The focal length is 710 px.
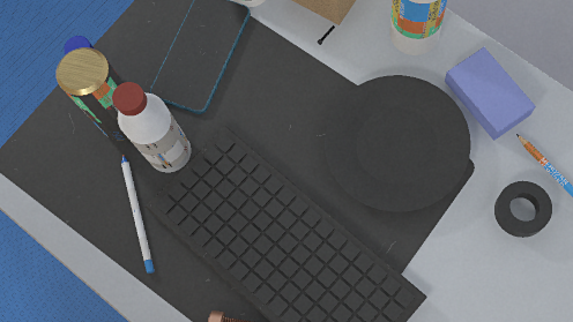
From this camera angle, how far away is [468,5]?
121.9 cm

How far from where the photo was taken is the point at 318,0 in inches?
33.33

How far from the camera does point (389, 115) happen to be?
2.694 feet

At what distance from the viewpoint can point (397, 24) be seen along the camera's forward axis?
0.805 metres

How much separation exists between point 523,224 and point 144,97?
41.6cm

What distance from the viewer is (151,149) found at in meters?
0.756

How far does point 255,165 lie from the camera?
31.62 inches

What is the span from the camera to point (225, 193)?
0.796 meters

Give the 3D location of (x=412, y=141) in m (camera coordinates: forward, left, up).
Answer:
(0.808, -0.145, 0.023)

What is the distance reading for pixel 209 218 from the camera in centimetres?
79.1

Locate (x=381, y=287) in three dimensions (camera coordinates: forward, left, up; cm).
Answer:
(74.4, -10.1, -13.5)

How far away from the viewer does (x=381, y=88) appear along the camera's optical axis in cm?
82.3

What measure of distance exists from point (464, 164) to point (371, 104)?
0.424ft

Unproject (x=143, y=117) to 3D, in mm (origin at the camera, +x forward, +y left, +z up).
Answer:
(708, 139, 43)
